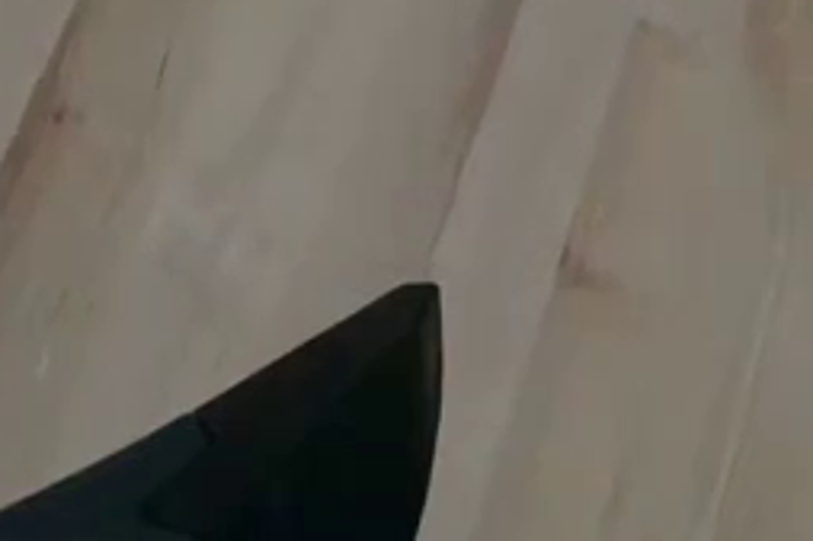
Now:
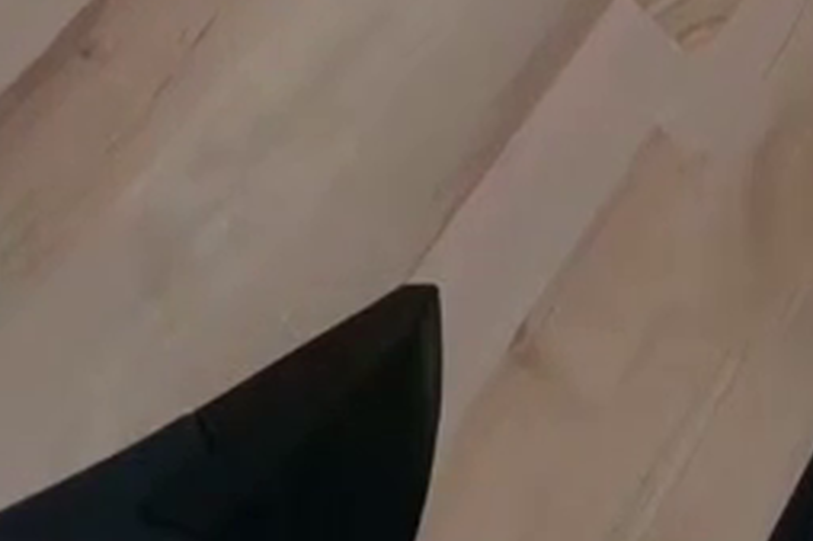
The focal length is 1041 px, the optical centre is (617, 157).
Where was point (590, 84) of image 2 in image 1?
out of view
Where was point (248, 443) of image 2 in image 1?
on the gripper
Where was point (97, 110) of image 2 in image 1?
[89, 166]
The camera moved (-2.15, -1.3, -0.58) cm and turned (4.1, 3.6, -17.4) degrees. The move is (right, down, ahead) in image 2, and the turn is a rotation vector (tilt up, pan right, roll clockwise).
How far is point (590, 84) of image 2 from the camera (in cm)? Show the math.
In image 1: out of view, so can't triangulate
Depth by eye: about 41.5 cm
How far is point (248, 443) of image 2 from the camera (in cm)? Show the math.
In image 1: it moves with the camera, so can't triangulate
Depth by eye: about 7.0 cm
